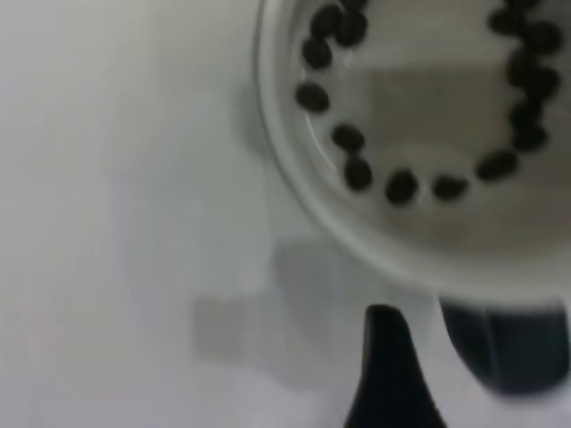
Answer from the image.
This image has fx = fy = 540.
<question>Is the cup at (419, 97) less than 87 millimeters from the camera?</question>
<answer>no</answer>
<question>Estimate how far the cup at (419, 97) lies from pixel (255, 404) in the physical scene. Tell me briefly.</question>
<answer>That's roughly 126 millimeters.</answer>
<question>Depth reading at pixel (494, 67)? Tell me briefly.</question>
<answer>It's about 181 millimeters away.</answer>
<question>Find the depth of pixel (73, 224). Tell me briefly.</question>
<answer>It's about 202 millimeters away.</answer>
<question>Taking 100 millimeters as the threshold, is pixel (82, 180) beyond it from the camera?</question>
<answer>yes</answer>
